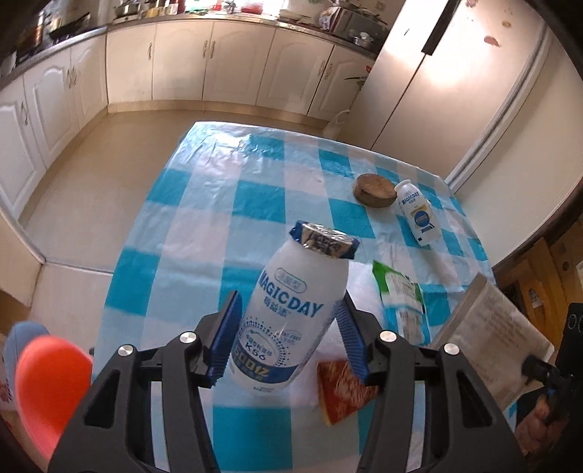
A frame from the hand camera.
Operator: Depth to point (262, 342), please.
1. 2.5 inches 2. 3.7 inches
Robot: 2. 3.7 inches
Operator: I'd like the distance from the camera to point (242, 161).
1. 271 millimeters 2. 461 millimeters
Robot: 1. 271 millimeters
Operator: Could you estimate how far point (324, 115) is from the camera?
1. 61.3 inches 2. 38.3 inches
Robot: 1. 61.3 inches
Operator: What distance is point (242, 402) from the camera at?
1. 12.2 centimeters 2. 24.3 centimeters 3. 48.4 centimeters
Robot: 1. 12.2 centimeters
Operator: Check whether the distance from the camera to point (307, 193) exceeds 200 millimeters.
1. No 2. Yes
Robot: 2. Yes
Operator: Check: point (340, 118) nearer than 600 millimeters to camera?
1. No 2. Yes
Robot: 1. No
